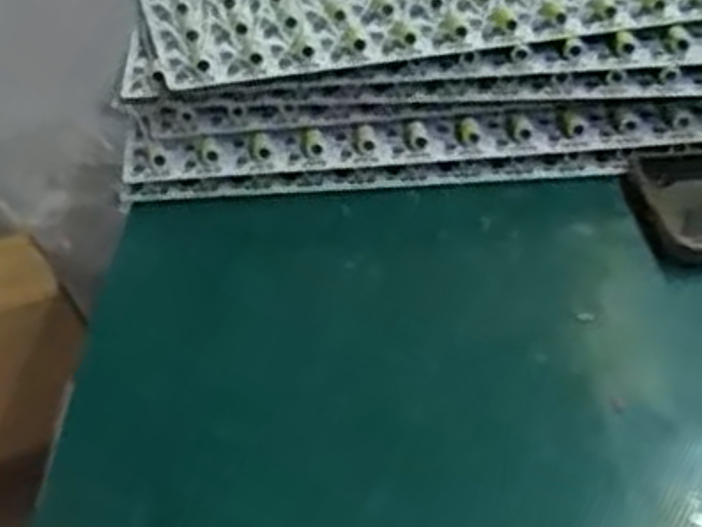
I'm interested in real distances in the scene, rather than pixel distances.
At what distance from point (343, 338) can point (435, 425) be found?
58mm

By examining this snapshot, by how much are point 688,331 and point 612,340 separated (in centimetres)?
2.7

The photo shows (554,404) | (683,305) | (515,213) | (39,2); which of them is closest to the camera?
(554,404)

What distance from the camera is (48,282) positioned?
34.23 inches

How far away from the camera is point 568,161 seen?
54.4 centimetres

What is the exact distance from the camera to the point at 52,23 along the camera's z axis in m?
1.54

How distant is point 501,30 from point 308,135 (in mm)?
95

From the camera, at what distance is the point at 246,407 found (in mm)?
410

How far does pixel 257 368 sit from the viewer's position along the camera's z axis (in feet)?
1.41

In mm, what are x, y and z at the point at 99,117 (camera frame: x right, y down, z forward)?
(-312, -181, 1510)

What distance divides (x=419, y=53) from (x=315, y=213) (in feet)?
0.27

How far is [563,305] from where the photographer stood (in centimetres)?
45.9

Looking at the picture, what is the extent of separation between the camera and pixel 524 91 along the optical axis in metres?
0.55

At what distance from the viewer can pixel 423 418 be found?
0.41 m

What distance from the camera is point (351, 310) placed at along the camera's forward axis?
463 mm

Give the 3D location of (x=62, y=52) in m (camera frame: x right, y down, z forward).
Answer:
(-0.368, -0.269, 1.547)

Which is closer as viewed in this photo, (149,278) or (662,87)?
(149,278)

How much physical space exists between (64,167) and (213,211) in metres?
1.06

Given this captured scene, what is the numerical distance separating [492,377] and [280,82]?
0.18m

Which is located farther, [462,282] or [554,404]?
[462,282]

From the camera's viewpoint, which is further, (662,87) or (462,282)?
(662,87)

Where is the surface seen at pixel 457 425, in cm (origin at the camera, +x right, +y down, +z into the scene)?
(3.4, 5.3, 40.3)

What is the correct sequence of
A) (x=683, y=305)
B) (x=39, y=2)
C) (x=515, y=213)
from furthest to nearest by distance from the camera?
(x=39, y=2) → (x=515, y=213) → (x=683, y=305)
